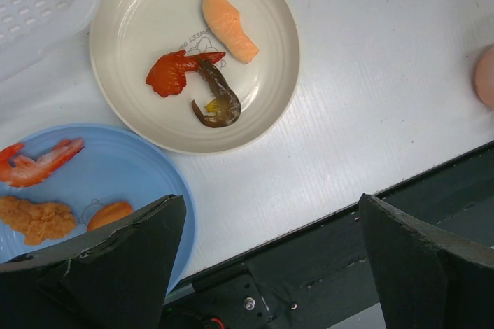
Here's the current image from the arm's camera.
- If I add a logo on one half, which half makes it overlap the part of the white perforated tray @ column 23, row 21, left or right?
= left
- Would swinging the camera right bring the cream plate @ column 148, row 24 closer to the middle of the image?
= no
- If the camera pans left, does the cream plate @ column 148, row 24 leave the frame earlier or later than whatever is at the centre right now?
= later
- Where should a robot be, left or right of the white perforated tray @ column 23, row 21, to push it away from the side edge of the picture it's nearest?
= left
